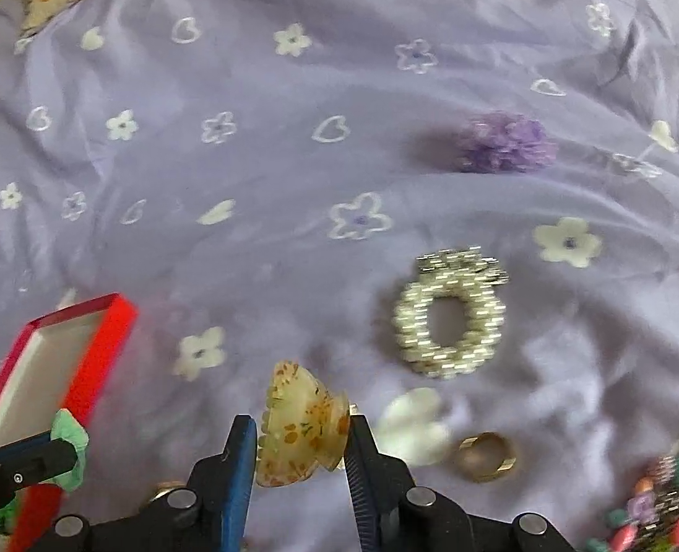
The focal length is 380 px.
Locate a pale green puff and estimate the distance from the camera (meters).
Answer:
[65, 423], 0.161 meters

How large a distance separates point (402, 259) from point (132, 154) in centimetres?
40.1

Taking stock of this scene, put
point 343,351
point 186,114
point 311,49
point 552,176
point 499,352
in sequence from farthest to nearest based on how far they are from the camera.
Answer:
point 186,114, point 311,49, point 552,176, point 343,351, point 499,352

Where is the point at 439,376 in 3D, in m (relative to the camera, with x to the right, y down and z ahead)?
(0.048, 0.047, 0.174)

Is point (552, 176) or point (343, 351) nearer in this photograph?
point (343, 351)

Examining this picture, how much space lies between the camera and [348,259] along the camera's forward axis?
0.811 feet

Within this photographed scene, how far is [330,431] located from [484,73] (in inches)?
15.96

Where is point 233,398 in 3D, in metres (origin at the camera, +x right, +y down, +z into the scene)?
(-0.060, 0.068, 0.202)

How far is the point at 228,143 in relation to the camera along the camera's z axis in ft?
1.36

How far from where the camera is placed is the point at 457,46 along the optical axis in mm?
353

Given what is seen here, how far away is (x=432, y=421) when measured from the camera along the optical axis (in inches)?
6.31

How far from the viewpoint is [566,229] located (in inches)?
8.12

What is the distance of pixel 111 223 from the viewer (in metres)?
0.41

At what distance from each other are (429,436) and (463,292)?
0.255 feet

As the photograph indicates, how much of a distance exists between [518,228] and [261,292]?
174mm

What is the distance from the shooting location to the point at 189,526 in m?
0.06

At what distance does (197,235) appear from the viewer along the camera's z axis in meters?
0.33

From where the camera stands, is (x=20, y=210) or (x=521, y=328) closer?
(x=521, y=328)
